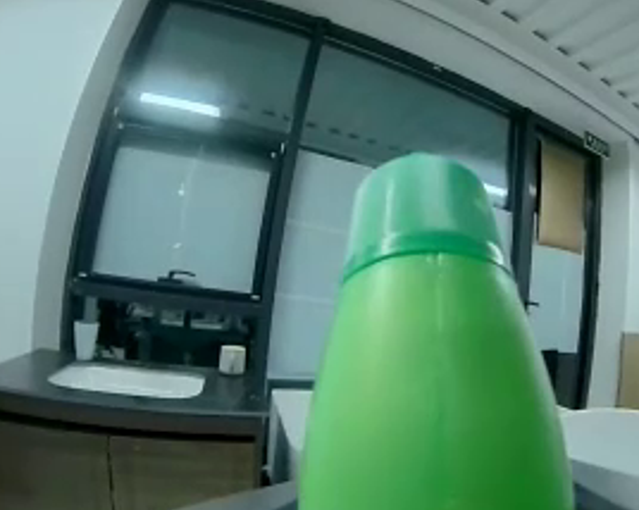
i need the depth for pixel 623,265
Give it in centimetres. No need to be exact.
212
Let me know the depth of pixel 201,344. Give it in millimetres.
1752
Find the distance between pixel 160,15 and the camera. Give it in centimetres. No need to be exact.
184
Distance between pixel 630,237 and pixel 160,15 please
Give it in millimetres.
3477
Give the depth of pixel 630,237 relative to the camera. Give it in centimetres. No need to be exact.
209
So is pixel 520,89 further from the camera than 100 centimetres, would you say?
Yes.
